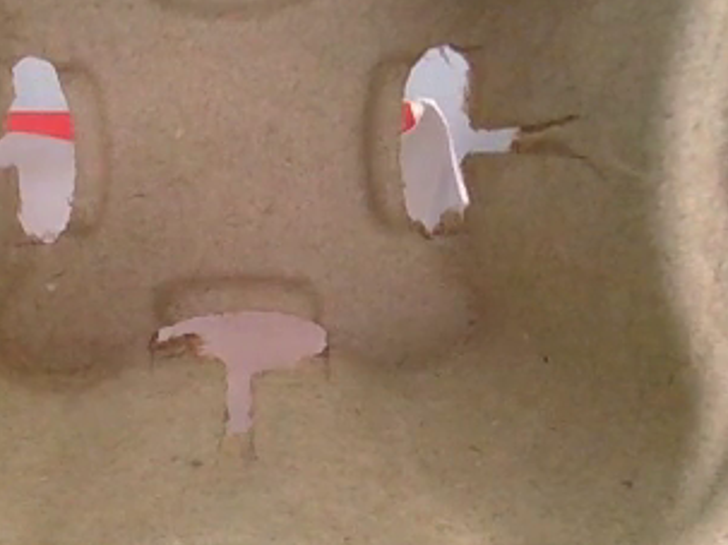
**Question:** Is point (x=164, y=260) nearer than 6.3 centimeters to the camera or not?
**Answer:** no

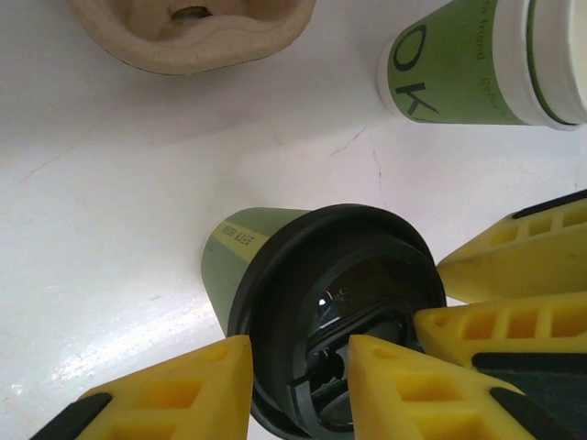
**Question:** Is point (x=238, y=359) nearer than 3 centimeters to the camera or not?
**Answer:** no

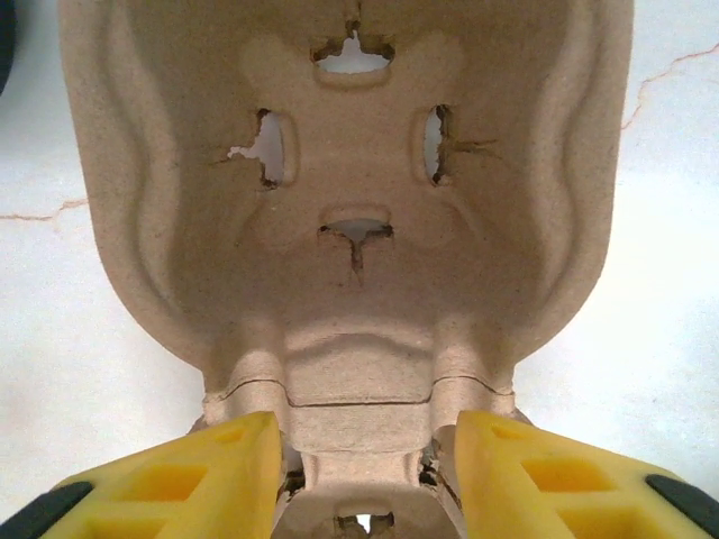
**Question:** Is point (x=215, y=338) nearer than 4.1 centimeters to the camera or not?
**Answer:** no

